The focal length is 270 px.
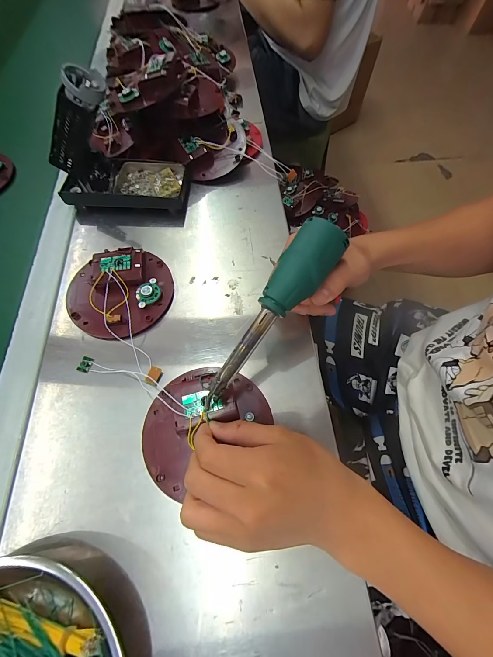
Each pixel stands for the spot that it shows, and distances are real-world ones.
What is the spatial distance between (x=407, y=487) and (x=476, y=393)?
0.593 ft

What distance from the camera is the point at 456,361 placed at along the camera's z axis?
31.7 centimetres

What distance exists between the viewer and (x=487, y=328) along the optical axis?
286 millimetres

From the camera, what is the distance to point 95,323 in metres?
0.31

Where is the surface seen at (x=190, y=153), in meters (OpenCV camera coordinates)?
(-0.083, -0.259, 0.407)

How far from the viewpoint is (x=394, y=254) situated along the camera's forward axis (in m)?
0.32

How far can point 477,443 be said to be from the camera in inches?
10.60

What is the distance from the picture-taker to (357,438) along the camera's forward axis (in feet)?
1.76

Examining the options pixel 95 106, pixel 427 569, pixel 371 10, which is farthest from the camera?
pixel 371 10

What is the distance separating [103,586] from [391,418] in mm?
396

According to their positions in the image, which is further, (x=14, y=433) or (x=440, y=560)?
(x=14, y=433)

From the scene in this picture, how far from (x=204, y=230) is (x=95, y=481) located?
1.032 feet

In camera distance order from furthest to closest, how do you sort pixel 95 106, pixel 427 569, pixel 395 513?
pixel 95 106 → pixel 395 513 → pixel 427 569

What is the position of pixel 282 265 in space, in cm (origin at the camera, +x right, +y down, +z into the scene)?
(3.0, -5.3, 23.1)

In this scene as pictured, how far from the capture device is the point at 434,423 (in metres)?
0.33

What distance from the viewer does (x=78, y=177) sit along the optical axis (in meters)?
0.39

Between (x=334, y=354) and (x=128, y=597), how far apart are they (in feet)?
1.31

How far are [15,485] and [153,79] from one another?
492 mm

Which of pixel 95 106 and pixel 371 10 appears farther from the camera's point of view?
pixel 371 10

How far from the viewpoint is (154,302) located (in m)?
0.32

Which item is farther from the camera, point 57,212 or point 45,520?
point 57,212

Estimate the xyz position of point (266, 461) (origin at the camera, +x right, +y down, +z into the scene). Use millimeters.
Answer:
(14, 90, 186)

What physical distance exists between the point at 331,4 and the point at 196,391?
35.06 inches
